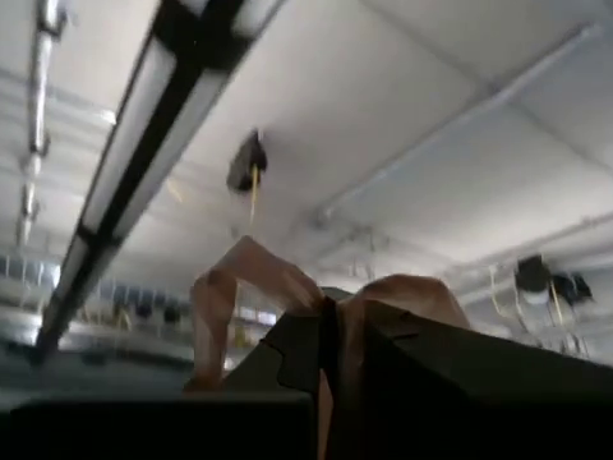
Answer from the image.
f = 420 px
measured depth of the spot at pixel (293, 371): 6.5 cm
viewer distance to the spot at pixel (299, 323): 8.4 cm
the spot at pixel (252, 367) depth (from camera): 6.6 cm
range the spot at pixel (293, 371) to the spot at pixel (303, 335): 1.3 cm
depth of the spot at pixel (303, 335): 7.7 cm
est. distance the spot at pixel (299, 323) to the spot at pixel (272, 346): 1.2 cm
